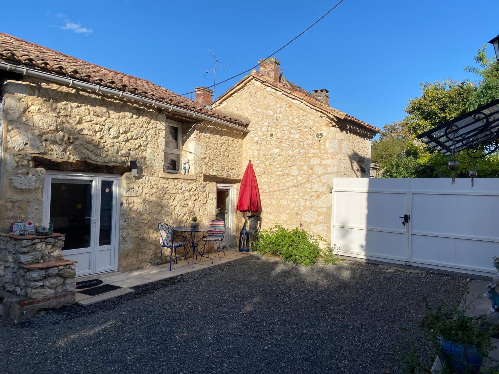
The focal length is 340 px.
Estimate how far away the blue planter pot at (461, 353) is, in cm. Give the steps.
Edge pixels: (440, 352), (482, 362)
Physical size: about 34.4 cm
Size in the image = sqrt((482 - 440)^2 + (362 - 352)^2) = 43 px
Distance from the camera = focal length * physical size / size in the image = 340 * 34.4 / 43 = 272.0 cm
